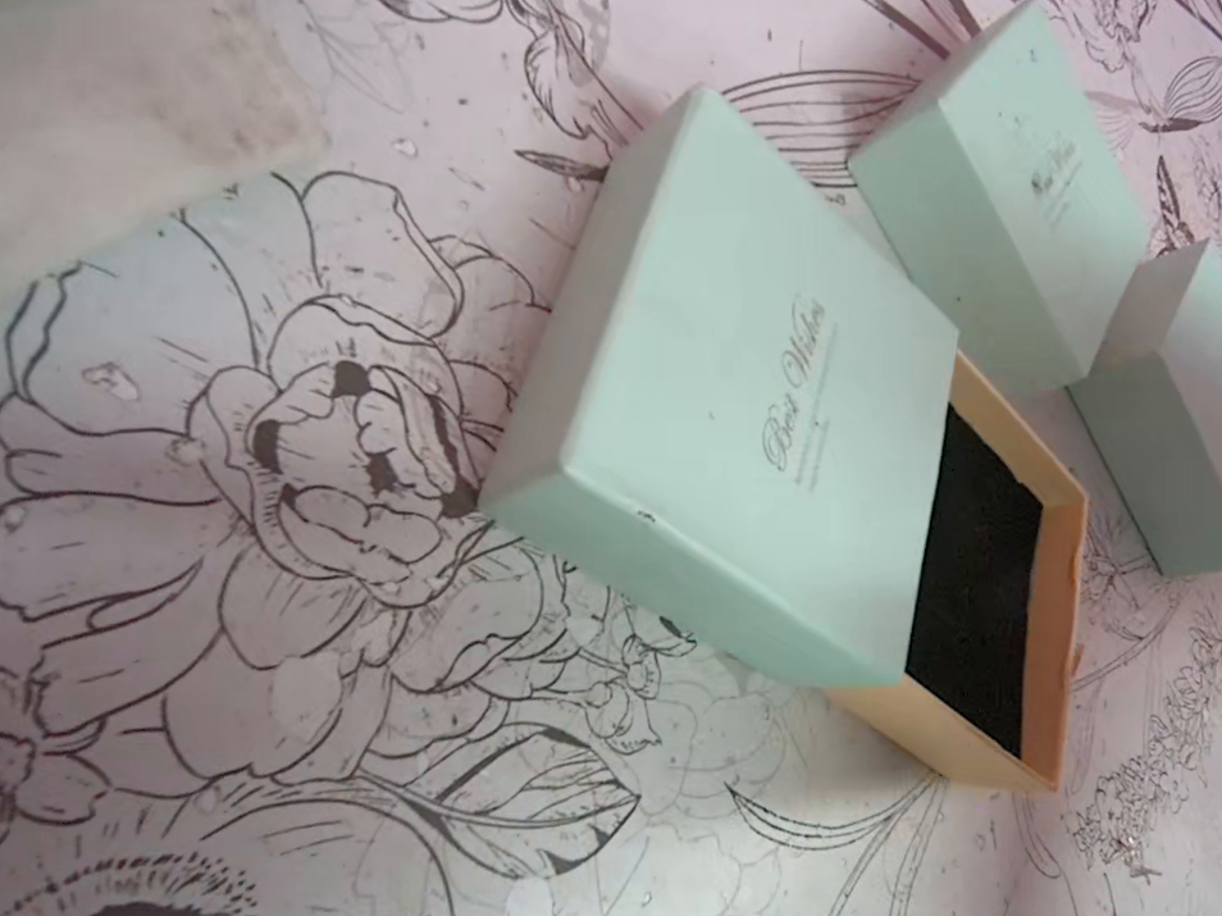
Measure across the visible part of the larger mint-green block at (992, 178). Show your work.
Real size ≈ 9.5 cm
Opposite edges: (937, 73), (1091, 368)
Size in pixels = √((1091 − 937)² + (368 − 73)²) = 333 px
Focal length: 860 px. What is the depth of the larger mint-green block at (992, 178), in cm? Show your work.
Depth = focal length × real size ÷ size in pixels = 860 × 9.5 ÷ 333 = 24.5 cm
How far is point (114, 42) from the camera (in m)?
0.137
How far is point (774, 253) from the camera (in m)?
0.187
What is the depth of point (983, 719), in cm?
22.9
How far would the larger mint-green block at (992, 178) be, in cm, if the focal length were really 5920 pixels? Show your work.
Depth = focal length × real size ÷ size in pixels = 5920 × 9.5 ÷ 333 = 168.9 cm
